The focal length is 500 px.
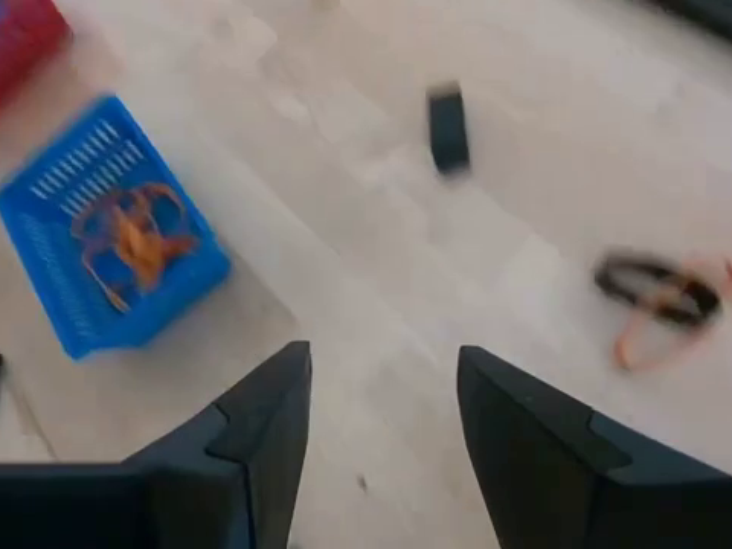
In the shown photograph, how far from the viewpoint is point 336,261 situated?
32.3 centimetres

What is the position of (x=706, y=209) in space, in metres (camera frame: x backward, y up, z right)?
(-0.281, 0.036, 0.187)

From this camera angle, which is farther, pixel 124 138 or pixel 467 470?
pixel 124 138

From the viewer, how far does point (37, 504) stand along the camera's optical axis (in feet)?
0.110

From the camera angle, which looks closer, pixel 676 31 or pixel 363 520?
pixel 363 520

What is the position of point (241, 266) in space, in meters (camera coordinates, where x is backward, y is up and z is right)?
(-0.337, 0.006, -0.086)

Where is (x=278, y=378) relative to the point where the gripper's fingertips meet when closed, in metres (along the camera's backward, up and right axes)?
(0.026, 0.002, -0.020)

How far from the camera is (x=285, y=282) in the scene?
327mm

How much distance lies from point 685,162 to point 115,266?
14.82 inches

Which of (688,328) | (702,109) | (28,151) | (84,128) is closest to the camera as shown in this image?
(688,328)

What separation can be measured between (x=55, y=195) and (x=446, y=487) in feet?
1.103

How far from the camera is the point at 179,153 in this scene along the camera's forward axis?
0.376 meters

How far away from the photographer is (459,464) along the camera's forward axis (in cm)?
27.4

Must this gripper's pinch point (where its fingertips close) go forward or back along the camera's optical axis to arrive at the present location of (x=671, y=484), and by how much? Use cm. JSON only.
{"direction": "back", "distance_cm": 6.0}

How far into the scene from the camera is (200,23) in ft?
1.336

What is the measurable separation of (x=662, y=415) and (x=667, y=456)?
232 mm

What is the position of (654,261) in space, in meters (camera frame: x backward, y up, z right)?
(-0.278, 0.007, 0.158)

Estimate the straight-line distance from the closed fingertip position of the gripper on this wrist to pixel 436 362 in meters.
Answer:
0.189

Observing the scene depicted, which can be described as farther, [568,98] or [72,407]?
[72,407]

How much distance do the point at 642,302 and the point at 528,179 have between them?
96 millimetres

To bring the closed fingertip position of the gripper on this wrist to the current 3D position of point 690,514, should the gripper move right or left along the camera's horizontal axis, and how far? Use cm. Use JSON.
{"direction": "right", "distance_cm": 2.5}

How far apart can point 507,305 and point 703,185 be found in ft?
0.416

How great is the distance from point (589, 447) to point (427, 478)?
230 millimetres

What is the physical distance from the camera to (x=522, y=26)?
33.7cm

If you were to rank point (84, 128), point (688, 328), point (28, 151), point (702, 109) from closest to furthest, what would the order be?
1. point (688, 328)
2. point (702, 109)
3. point (84, 128)
4. point (28, 151)

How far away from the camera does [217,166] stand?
1.195 ft

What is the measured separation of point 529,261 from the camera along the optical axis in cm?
29.5
